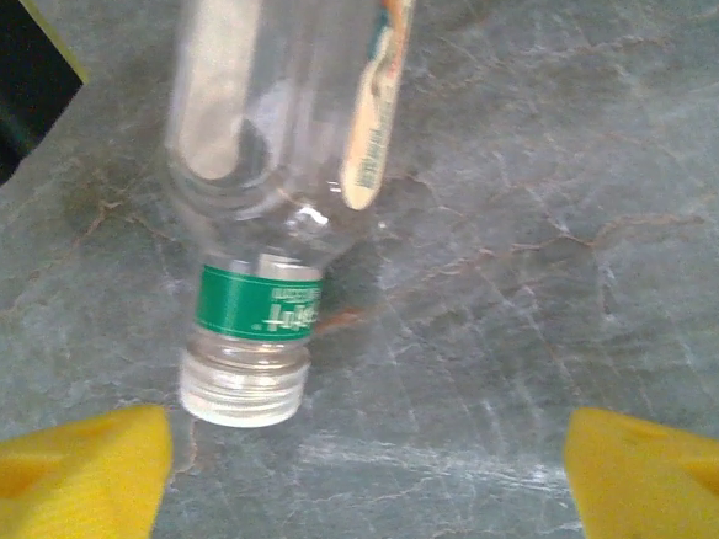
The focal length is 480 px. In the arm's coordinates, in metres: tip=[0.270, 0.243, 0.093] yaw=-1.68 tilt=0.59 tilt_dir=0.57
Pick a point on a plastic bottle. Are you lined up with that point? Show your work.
Plastic bottle: pixel (286, 86)
Where the gripper would land: (455, 350)
Error right in the image ≈ -0.046 m
Error up in the image ≈ 0.084 m
Image right, in the arm's axes = (cos(yaw), sin(yaw)) = (cos(-1.68), sin(-1.68)) = (-0.109, -0.994)
Image up, in the arm's axes = (-sin(yaw), cos(yaw)) = (0.994, -0.109)
Move = error right · image right + error up · image up = -0.046 · (-0.109, -0.994) + 0.084 · (0.994, -0.109) = (0.089, 0.037) m
Target = tip + move = (0.270, 0.243) + (0.089, 0.037) = (0.359, 0.280) m
Distance to move = √(0.089² + 0.037²) = 0.096 m
Lined up (within 0.02 m)? 0.096 ≥ 0.02, so no
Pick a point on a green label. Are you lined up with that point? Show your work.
Green label: pixel (243, 307)
Where the gripper would land: (455, 350)
Error right in the image ≈ -0.056 m
Error up in the image ≈ 0.016 m
Image right, in the arm's axes = (cos(yaw), sin(yaw)) = (cos(-1.68), sin(-1.68)) = (-0.109, -0.994)
Image up, in the arm's axes = (-sin(yaw), cos(yaw)) = (0.994, -0.109)
Move = error right · image right + error up · image up = -0.056 · (-0.109, -0.994) + 0.016 · (0.994, -0.109) = (0.022, 0.054) m
Target = tip + move = (0.270, 0.243) + (0.022, 0.054) = (0.292, 0.297) m
Distance to move = √(0.022² + 0.054²) = 0.058 m
Lined up (within 0.02 m)? 0.058 ≥ 0.02, so no
